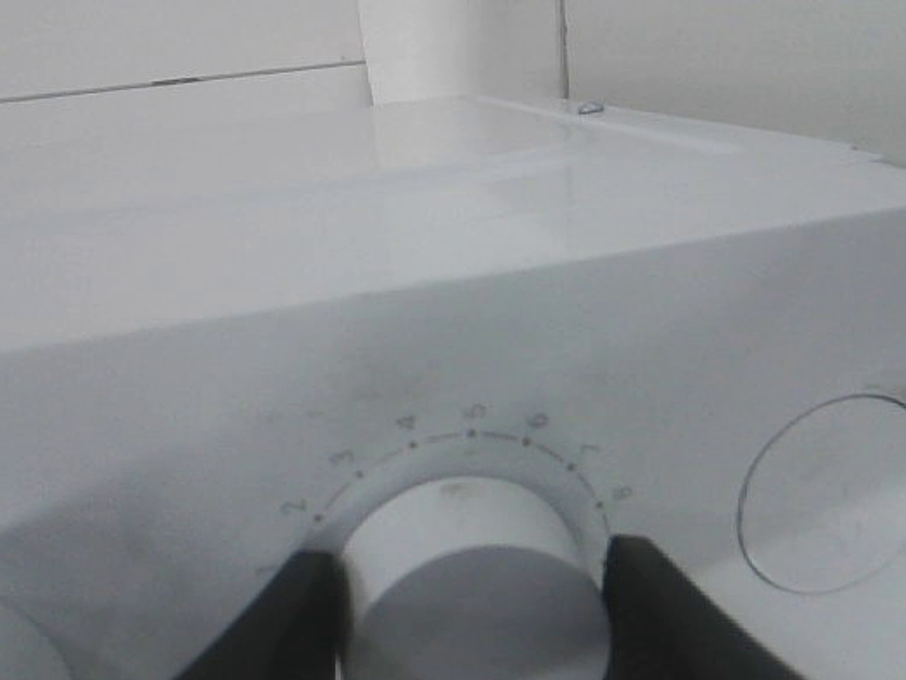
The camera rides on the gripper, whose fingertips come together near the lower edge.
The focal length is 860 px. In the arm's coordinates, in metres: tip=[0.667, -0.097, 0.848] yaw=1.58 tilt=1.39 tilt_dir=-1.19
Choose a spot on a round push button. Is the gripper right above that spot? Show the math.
Round push button: pixel (834, 493)
Going straight down, the gripper lands at: (489, 675)
Error right in the picture: about -0.018 m (measured in the arm's xy plane; from this camera angle, the point appears right of the landing spot)
Error up in the picture: about 0.002 m
Picture right, in the arm's axes = (cos(yaw), sin(yaw)) = (cos(1.58), sin(1.58)) = (-0.009, 1.000)
Picture up, in the arm's axes = (-sin(yaw), cos(yaw)) = (-1.000, -0.009)
Move = error right * picture right + error up * picture up = -0.018 * (-0.009, 1.000) + 0.002 * (-1.000, -0.009) = (-0.002, -0.018) m
Target = tip + move = (0.667, -0.097) + (-0.002, -0.018) = (0.665, -0.115) m
Distance to move = sqrt((-0.002)^2 + (-0.018)^2) = 0.018 m
Lined up (within 0.02 m)? 0.018 < 0.02, so yes
